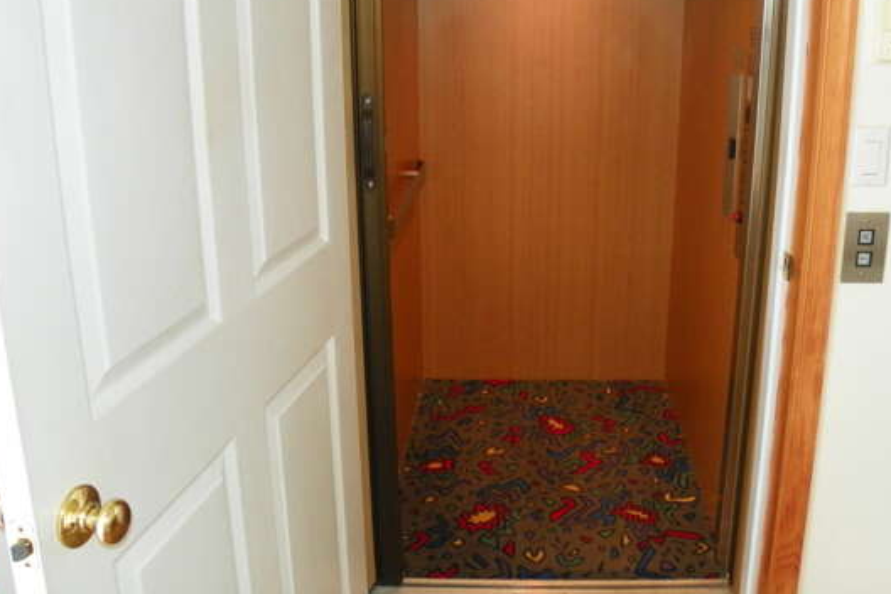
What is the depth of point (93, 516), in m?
0.89
